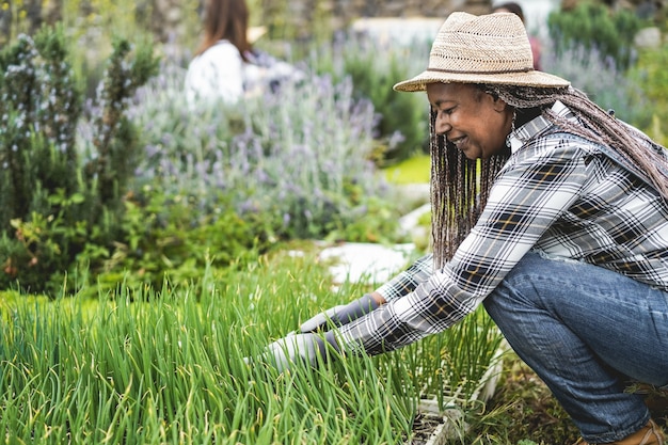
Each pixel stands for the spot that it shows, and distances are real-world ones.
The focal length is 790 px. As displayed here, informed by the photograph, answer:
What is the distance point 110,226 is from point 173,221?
408 millimetres

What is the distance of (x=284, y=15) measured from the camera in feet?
40.2

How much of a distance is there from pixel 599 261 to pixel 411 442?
2.24ft

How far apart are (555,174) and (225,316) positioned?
3.15 ft

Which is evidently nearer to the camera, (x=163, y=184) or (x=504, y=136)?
(x=504, y=136)

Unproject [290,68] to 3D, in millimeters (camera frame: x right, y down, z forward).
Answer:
(-315, -1119, 5789)

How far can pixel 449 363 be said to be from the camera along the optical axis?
7.97 ft

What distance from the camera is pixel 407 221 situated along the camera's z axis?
4.70 metres

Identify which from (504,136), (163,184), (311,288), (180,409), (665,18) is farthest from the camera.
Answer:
(665,18)

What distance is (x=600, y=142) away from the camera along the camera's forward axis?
194cm

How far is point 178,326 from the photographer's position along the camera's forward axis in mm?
2084

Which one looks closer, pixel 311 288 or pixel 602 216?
pixel 602 216

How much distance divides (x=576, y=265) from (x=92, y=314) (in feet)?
4.52

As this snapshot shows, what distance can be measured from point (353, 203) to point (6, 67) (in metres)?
2.16

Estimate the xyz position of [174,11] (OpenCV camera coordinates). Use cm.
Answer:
(-245, -324, 1219)

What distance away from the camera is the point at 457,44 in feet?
6.51

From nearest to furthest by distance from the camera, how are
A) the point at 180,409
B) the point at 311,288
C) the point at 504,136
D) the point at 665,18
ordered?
the point at 180,409 < the point at 504,136 < the point at 311,288 < the point at 665,18

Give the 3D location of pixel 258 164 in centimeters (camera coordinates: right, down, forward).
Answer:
(-44, -34, 464)

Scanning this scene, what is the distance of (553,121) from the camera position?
77.8 inches

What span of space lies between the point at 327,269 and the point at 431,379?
1032 mm

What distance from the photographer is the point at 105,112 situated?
149 inches

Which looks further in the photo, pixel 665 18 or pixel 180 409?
pixel 665 18

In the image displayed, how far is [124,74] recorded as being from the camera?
12.4 feet
